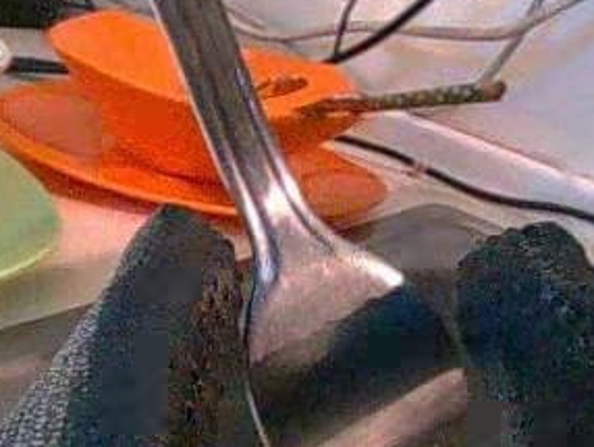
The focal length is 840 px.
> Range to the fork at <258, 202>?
11.5 centimetres
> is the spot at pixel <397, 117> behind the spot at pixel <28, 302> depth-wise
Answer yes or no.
yes
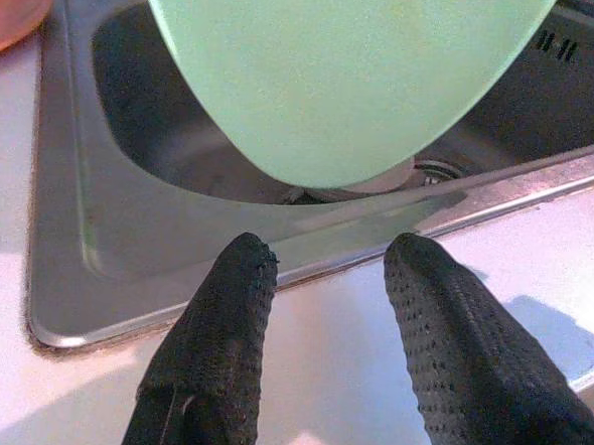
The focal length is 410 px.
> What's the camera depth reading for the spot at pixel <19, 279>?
14.5 centimetres
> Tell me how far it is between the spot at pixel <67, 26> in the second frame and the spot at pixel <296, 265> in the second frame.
30.7 centimetres
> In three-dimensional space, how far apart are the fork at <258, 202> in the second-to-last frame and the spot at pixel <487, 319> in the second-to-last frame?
3.5 centimetres
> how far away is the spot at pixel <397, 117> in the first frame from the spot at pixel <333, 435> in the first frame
49.3 centimetres
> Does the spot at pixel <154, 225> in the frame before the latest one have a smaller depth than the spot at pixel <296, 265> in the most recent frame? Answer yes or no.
yes
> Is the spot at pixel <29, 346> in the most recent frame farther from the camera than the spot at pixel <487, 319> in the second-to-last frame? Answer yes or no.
yes
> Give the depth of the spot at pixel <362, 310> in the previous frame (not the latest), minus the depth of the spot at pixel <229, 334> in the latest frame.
5.0 centimetres
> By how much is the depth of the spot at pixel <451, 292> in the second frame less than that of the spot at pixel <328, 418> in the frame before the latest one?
3.5 centimetres
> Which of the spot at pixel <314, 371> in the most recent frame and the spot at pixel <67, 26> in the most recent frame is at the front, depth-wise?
the spot at pixel <314, 371> in the most recent frame
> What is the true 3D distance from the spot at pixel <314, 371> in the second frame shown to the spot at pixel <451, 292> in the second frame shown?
6.8 centimetres
